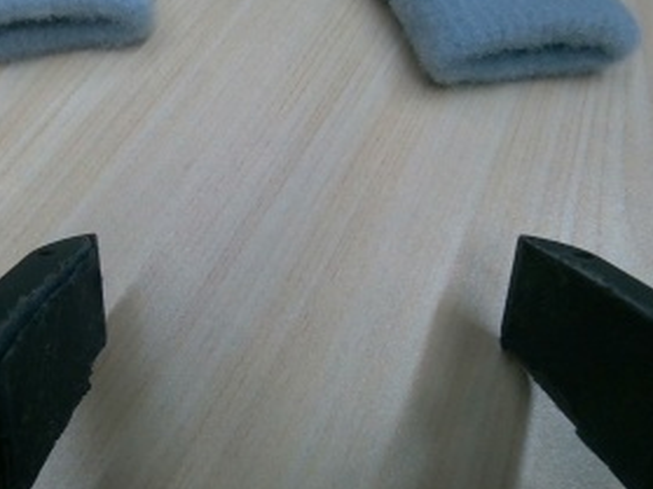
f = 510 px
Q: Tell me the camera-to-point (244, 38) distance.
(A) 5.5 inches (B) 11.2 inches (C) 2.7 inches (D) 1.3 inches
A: (A)
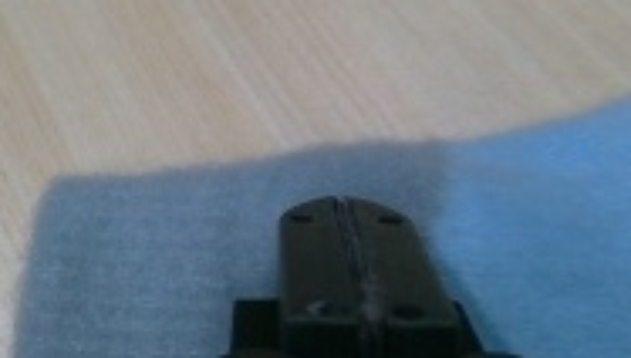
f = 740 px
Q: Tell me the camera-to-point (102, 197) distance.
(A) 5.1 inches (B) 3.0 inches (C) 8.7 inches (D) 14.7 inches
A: (A)
